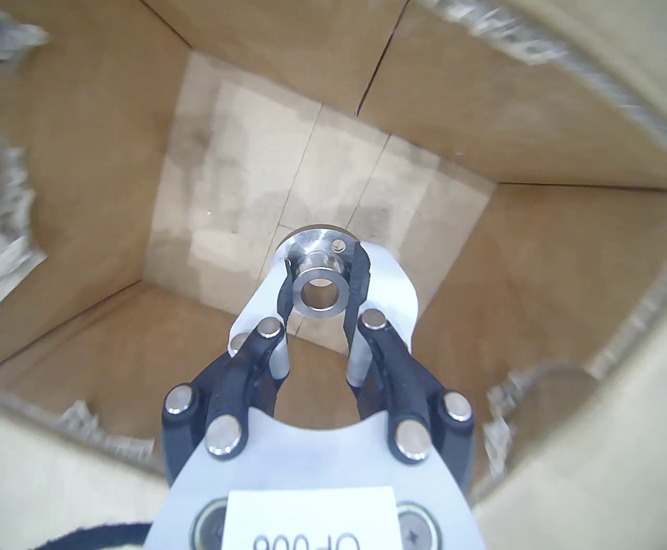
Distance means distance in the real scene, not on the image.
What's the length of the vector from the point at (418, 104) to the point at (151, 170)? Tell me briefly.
roughly 21.1 cm
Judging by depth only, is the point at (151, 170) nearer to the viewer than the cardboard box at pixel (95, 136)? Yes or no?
No.
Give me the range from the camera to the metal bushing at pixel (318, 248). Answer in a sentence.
It's 12.6 cm away.
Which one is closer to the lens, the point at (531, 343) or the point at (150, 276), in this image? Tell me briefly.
Going with the point at (531, 343).
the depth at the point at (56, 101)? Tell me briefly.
Approximately 11.1 cm.
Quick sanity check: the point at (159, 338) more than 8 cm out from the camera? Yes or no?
Yes.
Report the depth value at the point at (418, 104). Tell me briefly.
Roughly 13.3 cm from the viewpoint.
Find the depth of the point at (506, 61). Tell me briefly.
Depth: 7.4 cm.
